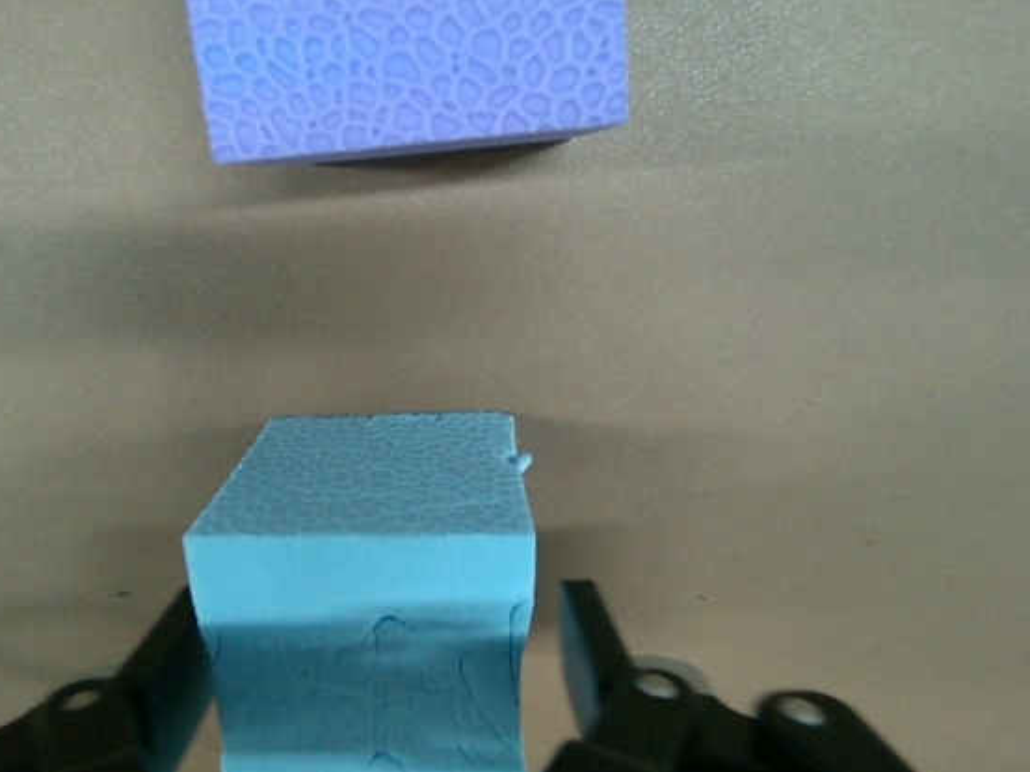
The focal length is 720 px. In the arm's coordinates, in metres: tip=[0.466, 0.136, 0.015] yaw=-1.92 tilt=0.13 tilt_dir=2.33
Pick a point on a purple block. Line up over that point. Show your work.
Purple block: at (400, 26)
Going straight down, the gripper lands at: (392, 618)
Error right in the picture ≈ 0.009 m
Error up in the picture ≈ 0.116 m
Picture right, in the arm's axes = (cos(yaw), sin(yaw)) = (cos(-1.92), sin(-1.92)) = (-0.342, -0.940)
Picture up, in the arm's axes = (-sin(yaw), cos(yaw)) = (0.940, -0.342)
Move = error right · picture right + error up · picture up = 0.009 · (-0.342, -0.940) + 0.116 · (0.940, -0.342) = (0.106, -0.048) m
Target = tip + move = (0.466, 0.136) + (0.106, -0.048) = (0.572, 0.088) m
Distance to move = √(0.106² + (-0.048)²) = 0.116 m
Lined up before moving (within 0.02 m)? 0.116 ≥ 0.02, so no
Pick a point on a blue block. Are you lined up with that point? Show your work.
Blue block: at (361, 614)
Going straight down, the gripper lands at: (392, 618)
Error right in the picture ≈ 0.001 m
Error up in the picture ≈ 0.028 m
Picture right, in the arm's axes = (cos(yaw), sin(yaw)) = (cos(-1.92), sin(-1.92)) = (-0.342, -0.940)
Picture up, in the arm's axes = (-sin(yaw), cos(yaw)) = (0.940, -0.342)
Move = error right · picture right + error up · picture up = 0.001 · (-0.342, -0.940) + 0.028 · (0.940, -0.342) = (0.026, -0.011) m
Target = tip + move = (0.466, 0.136) + (0.026, -0.011) = (0.492, 0.125) m
Distance to move = √(0.026² + (-0.011)²) = 0.028 m
Lined up (within 0.02 m)? 0.028 ≥ 0.02, so no
